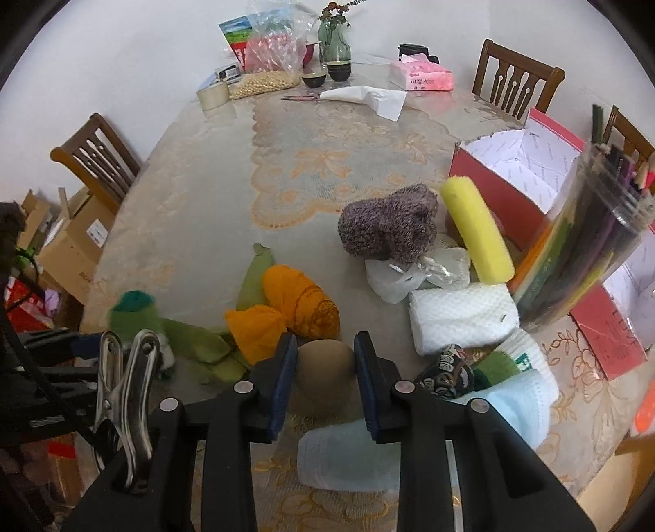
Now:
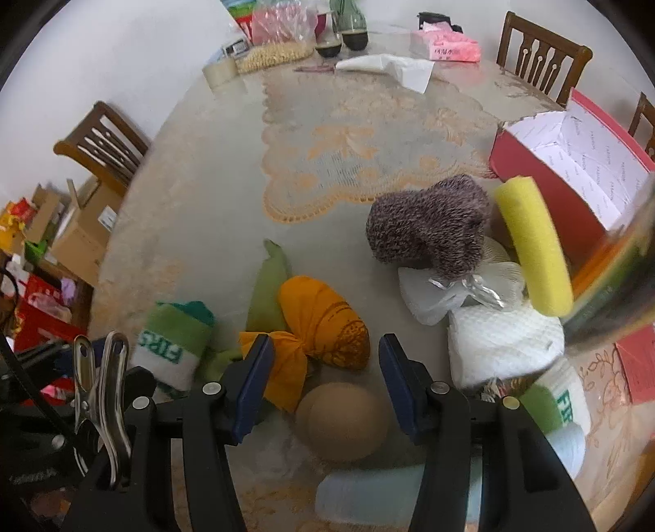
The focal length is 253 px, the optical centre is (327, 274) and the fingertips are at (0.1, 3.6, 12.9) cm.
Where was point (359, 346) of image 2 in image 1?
[332, 318]
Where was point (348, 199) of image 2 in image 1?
[325, 210]
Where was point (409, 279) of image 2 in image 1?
[373, 266]
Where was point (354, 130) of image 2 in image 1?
[332, 153]
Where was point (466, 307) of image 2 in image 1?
[424, 289]
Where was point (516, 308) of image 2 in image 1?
[468, 287]
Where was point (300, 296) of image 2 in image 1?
[283, 277]
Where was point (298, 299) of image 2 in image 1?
[281, 280]
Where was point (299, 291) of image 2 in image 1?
[281, 274]
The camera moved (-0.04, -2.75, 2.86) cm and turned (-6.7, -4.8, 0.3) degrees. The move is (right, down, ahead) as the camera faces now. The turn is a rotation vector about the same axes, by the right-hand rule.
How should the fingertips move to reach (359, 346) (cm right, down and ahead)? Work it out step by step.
Match in image 1: (332, 318)
Lens distortion: small
With the camera's turn undone = (332, 318) rotated by (6.7, 4.8, -0.3) degrees = (353, 288)
Parallax in y = 288 − 346 = -58 px
Pixels from centre = 288 − 274 = 14 px
Depth = (focal length × move down − pixels from centre × move ahead) / parallax = (253 × (-2.75) − 14 × 2.86) / (-58) = (-695.75 − 40.04) / (-58) = -735.79 / (-58) = 12.7 cm
Right of the camera = (x − centre x) × depth / focal length = (359 − 327) × 12.7 / 253 = 1.6 cm
Down from the camera = (y − centre y) × depth / focal length = (346 − 274) × 12.7 / 253 = 3.6 cm
From the fingertips = (right, down, depth) − fingertips = (1.6, 3.6, 12.7) − (0.1, 3.6, 12.9) = (1.5, 0.0, -0.2) cm
If I closed now, would that point be between the fingertips? yes
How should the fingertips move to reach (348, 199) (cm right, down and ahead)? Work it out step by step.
Match in image 1: (325, 210)
Lens distortion: small
With the camera's turn undone = (325, 210) rotated by (6.7, 4.8, -0.3) degrees = (346, 177)
Parallax in y = 177 − 199 = -22 px
Pixels from centre = 177 − 274 = -97 px
Depth = (focal length × move down − pixels from centre × move ahead) / parallax = (253 × (-2.75) − (-97) × 2.86) / (-22) = (-695.75 − (-277.42)) / (-22) = -418.33 / (-22) = 19.0 cm
Right of the camera ≈ 1.6 cm
Down from the camera ≈ -5.9 cm
From the fingertips = (right, down, depth) − fingertips = (1.6, -5.9, 19.0) − (0.1, 3.6, 12.9) = (1.5, -9.5, 6.1) cm
If I closed now, would that point be between the fingertips? no
